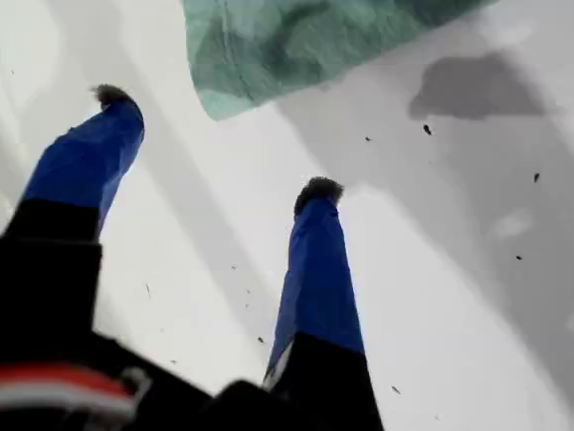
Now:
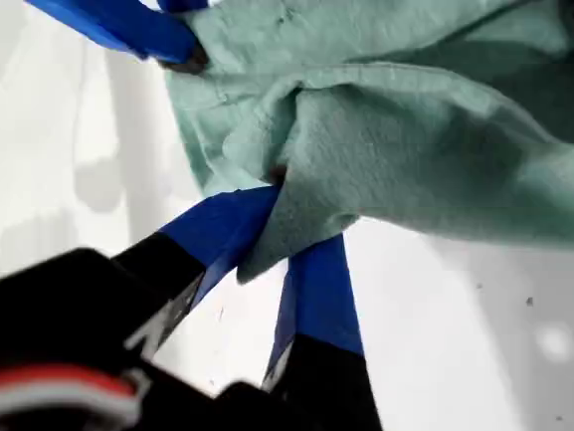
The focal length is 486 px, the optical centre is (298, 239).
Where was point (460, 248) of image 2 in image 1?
[322, 104]
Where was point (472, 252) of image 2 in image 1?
[336, 102]
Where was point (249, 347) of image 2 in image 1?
[195, 322]
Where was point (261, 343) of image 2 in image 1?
[202, 313]
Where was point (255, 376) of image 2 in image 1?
[215, 350]
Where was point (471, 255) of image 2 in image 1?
[337, 106]
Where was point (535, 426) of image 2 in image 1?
[501, 284]
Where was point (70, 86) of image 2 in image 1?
out of view
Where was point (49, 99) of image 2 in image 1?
out of view
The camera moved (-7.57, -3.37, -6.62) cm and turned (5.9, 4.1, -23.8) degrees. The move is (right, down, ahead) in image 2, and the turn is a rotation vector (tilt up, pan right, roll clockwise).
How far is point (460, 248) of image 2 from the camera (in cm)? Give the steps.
Same point in image 1: (322, 104)
Lens distortion: small
Without the rotation = (322, 104) rotated by (-5.9, -4.1, 23.8) degrees = (329, 169)
Shift in x = 329 - 460 = -131 px
Pixels from centre = 329 - 298 = 31 px
Depth = (focal length * move right - pixels from centre * move ahead) / shift = (486 * (-7.57) - 31 * (-6.62)) / (-131) = (-3679.02 - (-205.22)) / (-131) = -3473.8 / (-131) = 26.5 cm
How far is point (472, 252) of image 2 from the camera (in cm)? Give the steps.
Same point in image 1: (336, 102)
Lens distortion: small
Without the rotation = (336, 102) rotated by (-5.9, -4.1, 23.8) degrees = (342, 173)
Shift in x = 342 - 472 = -130 px
Pixels from centre = 342 - 298 = 44 px
Depth = (focal length * move right - pixels from centre * move ahead) / shift = (486 * (-7.57) - 44 * (-6.62)) / (-130) = (-3679.02 - (-291.28)) / (-130) = -3387.74 / (-130) = 26.1 cm
